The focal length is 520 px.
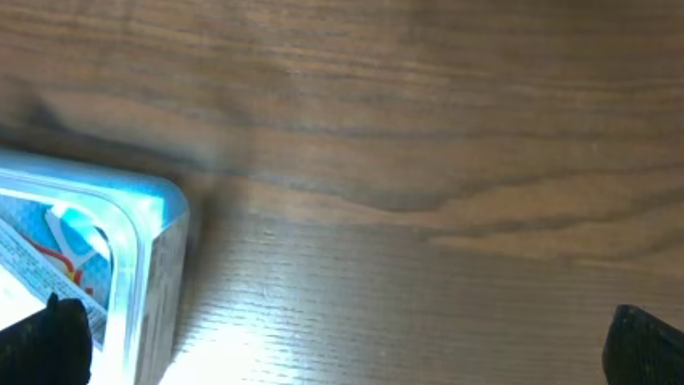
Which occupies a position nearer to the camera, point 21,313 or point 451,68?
point 21,313

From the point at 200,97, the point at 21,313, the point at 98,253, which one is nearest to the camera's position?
the point at 21,313

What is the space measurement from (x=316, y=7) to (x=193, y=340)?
184mm

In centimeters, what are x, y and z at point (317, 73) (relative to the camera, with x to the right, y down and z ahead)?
(-1.2, -6.0, 25.9)

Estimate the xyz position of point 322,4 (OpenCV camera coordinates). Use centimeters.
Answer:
(-1.0, -9.4, 25.4)

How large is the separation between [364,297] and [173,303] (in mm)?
98

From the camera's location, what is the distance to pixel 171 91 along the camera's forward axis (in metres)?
0.262

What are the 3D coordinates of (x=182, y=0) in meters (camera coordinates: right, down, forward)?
(-0.080, -0.096, 0.255)

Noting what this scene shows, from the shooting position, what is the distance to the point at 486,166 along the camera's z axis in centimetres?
26.5

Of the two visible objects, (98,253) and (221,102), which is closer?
(98,253)

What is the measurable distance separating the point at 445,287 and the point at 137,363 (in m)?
0.150

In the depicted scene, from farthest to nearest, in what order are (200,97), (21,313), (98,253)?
1. (200,97)
2. (98,253)
3. (21,313)

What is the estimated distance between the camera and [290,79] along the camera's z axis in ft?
0.854

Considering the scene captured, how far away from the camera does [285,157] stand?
266mm

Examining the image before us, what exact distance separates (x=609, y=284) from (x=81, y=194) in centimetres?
25.4

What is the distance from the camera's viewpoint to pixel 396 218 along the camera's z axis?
10.63 inches

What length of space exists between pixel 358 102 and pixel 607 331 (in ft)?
0.581

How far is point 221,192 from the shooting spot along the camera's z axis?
270mm

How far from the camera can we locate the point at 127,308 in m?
0.205

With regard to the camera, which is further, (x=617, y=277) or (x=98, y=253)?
(x=617, y=277)

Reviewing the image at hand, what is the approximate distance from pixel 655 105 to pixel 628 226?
0.063 m

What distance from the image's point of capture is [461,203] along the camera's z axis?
26.8 centimetres

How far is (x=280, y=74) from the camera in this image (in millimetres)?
260
